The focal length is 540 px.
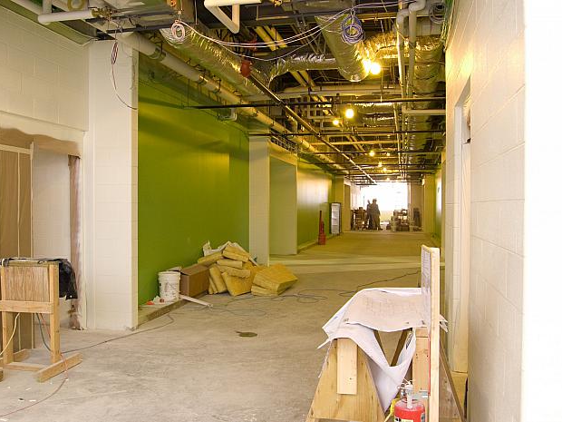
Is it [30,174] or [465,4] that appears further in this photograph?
[30,174]

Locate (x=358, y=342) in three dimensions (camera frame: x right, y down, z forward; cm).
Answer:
(41, 70, 289)

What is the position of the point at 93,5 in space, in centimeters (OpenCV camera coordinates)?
(-158, -173, 453)

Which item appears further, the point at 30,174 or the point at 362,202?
the point at 362,202

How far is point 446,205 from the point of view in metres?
4.98

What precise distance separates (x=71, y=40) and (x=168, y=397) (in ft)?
12.9

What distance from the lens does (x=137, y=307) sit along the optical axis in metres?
6.18

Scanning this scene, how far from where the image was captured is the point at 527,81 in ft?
5.68

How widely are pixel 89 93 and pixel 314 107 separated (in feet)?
21.2

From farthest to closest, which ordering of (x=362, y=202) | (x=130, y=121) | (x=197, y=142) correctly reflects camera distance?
(x=362, y=202), (x=197, y=142), (x=130, y=121)

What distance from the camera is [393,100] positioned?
7768mm

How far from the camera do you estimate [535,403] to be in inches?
67.1

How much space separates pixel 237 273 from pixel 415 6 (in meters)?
5.33

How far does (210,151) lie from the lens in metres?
9.53

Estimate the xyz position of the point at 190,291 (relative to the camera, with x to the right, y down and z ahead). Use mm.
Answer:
(-1303, 1165, 7774)

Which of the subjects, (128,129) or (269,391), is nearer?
(269,391)

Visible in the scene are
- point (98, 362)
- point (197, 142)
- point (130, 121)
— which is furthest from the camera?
point (197, 142)

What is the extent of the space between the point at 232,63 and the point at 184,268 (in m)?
3.46

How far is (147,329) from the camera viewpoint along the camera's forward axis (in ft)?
19.8

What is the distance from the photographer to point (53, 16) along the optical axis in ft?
15.0

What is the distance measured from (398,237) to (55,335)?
20.4 metres

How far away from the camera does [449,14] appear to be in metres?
4.56

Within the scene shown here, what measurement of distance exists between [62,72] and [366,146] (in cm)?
1231
